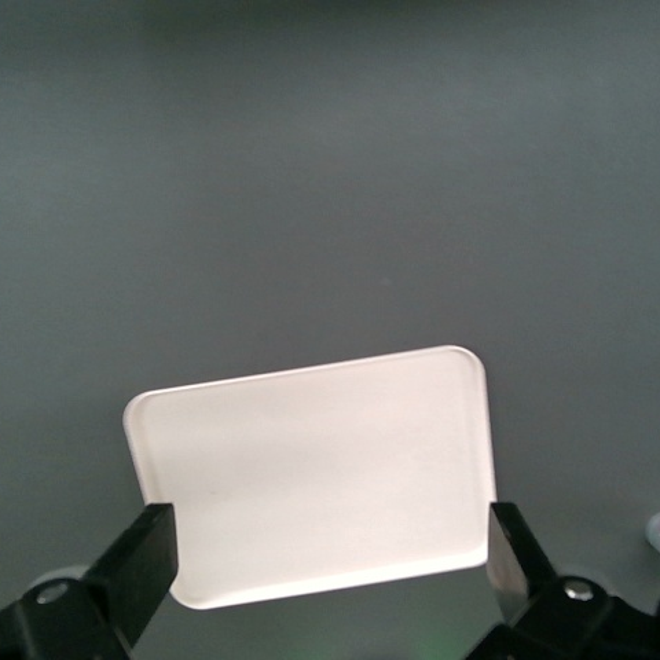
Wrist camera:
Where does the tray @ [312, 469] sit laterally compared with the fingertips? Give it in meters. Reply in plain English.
The arm's lateral step to align the jaws with the tray @ [312, 469] is 0.045 m to the left.

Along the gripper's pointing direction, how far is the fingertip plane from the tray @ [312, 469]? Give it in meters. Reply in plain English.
The approach-axis offset between the TCP and the tray @ [312, 469] is 0.416 m.

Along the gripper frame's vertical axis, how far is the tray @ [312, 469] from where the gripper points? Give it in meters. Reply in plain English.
The TCP, moving up or down in the gripper's frame to center on the tray @ [312, 469], needs to go 0.155 m down.

